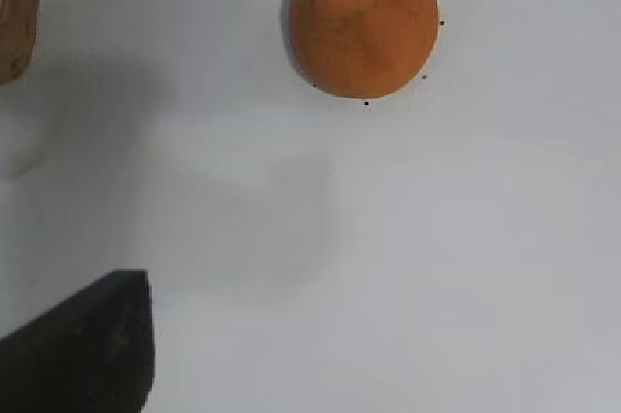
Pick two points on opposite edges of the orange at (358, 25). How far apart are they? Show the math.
Actual span ≈ 8.9 cm
Edge pixels: (288, 4), (432, 49)
Span in pixels = √((432 − 288)² + (49 − 4)²) = 151 px
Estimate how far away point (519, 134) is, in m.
0.42
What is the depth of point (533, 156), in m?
0.42
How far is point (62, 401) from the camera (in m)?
0.09
